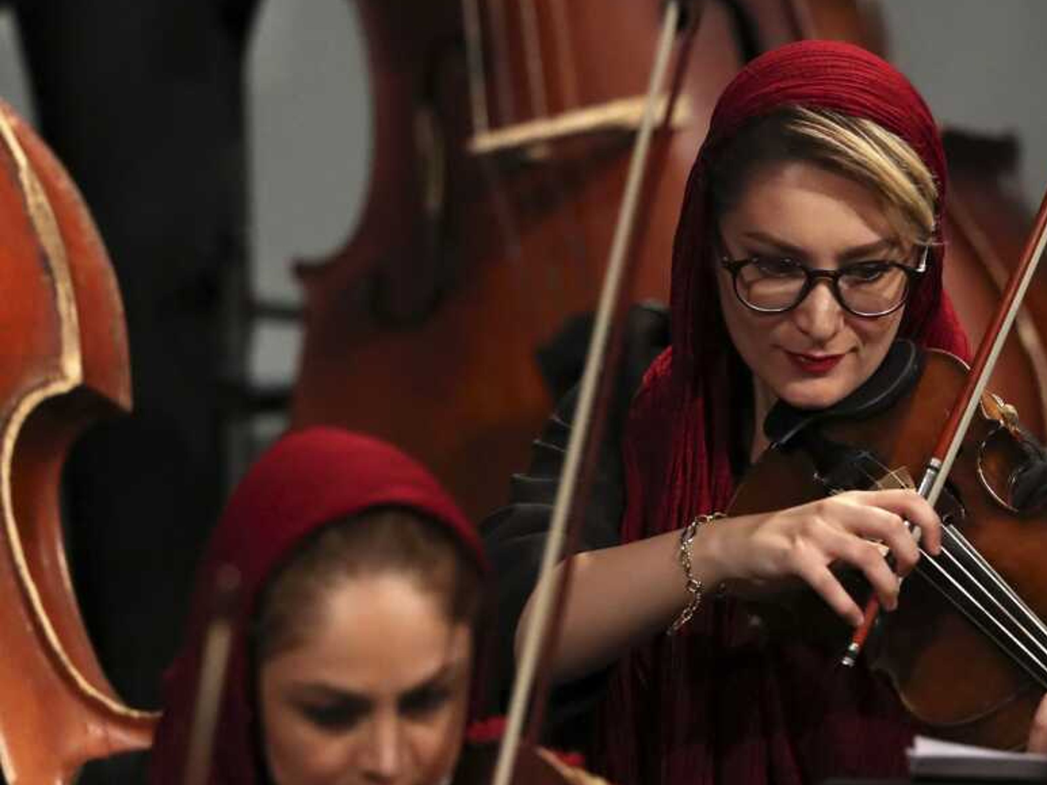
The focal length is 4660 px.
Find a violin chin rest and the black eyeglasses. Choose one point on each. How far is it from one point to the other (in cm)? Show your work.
Violin chin rest: at (857, 400), depth ≈ 337.3 cm
Black eyeglasses: at (841, 282), depth ≈ 333.9 cm
Gap across the image ≈ 8.5 cm
Depth gap = 337.3 - 333.9 = 3.4 cm
Straight-line distance = √(gap across the image² + depth gap²) = √(8.5² + 3.4²) = 9.2 cm
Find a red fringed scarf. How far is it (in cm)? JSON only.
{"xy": [807, 735], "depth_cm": 341.2}
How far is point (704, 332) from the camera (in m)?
3.484
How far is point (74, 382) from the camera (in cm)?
366.9
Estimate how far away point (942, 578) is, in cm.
329.9
